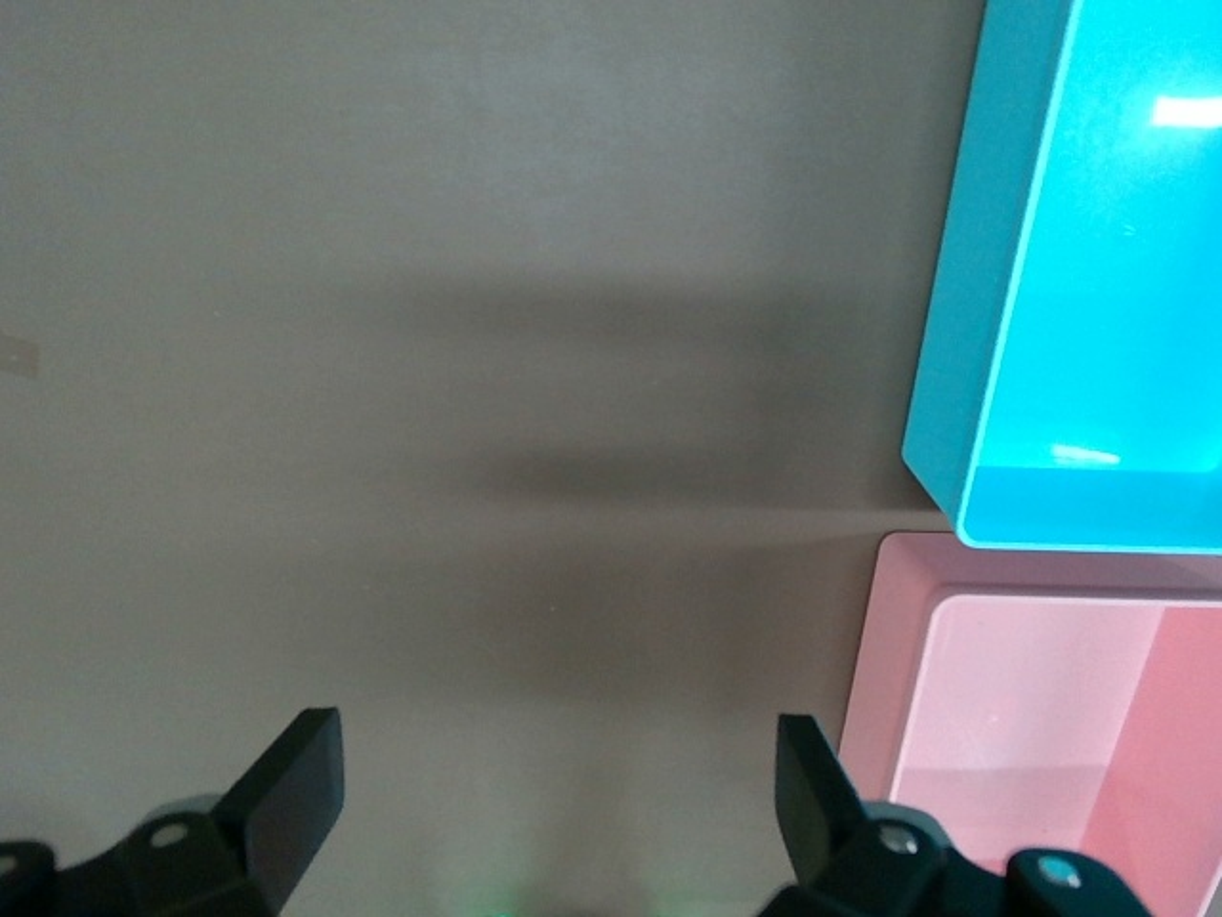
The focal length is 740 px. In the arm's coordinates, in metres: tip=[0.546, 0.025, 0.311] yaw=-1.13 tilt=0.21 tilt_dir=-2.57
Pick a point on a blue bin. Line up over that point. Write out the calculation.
Blue bin: at (1066, 415)
Spot straight below the gripper: (577, 396)
Error right in the picture ≈ 0.316 m
Error up in the picture ≈ -0.020 m
Picture right, in the arm's axes = (cos(yaw), sin(yaw)) = (cos(-1.13), sin(-1.13)) = (0.427, -0.904)
Picture up, in the arm's axes = (-sin(yaw), cos(yaw)) = (0.904, 0.427)
Move = error right × picture right + error up × picture up = 0.316 × (0.427, -0.904) + (-0.020) × (0.904, 0.427) = (0.117, -0.294) m
Target = tip + move = (0.546, 0.025) + (0.117, -0.294) = (0.663, -0.269) m
Distance to move = √(0.117² + (-0.294)²) = 0.316 m
Lined up to begin with (within 0.02 m)? 0.316 ≥ 0.02, so no
